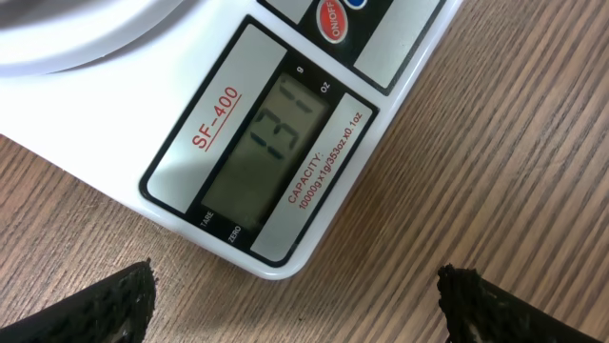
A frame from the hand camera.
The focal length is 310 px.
How far into the scene is point [213, 246], counting from the camera? Reply in plain English.
Approximately 103 mm.
Tell me which of point [328, 304] and point [293, 49] is more distant from the lens. Reply in plain English.
Looks like point [328, 304].
Estimate how far from the lens point [303, 90] is. Reply in plain English.
Roughly 105 mm.
point [157, 123] further than 60 mm from cam
(Y/N)
Y
distance from camera to point [352, 139]? Reply in plain English.
110 mm from the camera.
camera to point [14, 231] distance pls
Reply in plain English.
Looks like 115 mm.
